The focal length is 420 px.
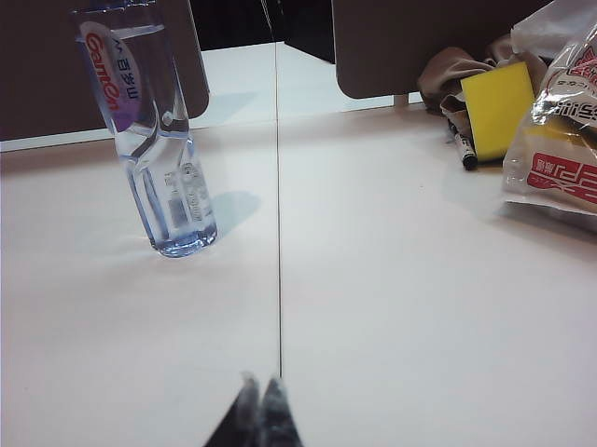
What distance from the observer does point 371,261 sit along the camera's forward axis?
0.350 m

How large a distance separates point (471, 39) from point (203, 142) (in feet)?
1.339

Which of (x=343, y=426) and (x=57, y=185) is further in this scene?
(x=57, y=185)

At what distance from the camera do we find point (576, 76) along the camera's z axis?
35.7 centimetres

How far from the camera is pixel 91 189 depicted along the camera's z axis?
0.526 meters

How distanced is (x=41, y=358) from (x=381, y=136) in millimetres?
455

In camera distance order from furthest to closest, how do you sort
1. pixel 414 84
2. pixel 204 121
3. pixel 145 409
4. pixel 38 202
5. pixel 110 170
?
pixel 204 121 > pixel 414 84 > pixel 110 170 > pixel 38 202 > pixel 145 409

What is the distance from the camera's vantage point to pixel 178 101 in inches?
13.00

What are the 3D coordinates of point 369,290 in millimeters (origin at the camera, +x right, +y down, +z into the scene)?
(50, 52, 322)

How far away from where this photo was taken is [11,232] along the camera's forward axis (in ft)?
1.486

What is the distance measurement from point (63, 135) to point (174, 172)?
44.9 centimetres

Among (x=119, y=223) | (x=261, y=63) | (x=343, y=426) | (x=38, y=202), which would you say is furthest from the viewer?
(x=261, y=63)

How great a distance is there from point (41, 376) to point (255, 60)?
948 mm

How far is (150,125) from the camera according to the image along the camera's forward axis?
31.8 cm

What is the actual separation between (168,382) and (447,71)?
502 mm

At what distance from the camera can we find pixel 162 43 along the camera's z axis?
0.309m

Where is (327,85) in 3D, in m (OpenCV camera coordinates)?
(0.046, -0.264, 0.816)

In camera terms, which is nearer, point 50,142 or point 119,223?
point 119,223

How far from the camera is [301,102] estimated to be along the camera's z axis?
2.431ft

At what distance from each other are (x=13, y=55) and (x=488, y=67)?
634mm

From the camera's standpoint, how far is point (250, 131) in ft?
2.110

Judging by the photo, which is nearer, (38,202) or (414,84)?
(38,202)

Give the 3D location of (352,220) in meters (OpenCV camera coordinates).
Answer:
(0.046, -0.002, 0.406)
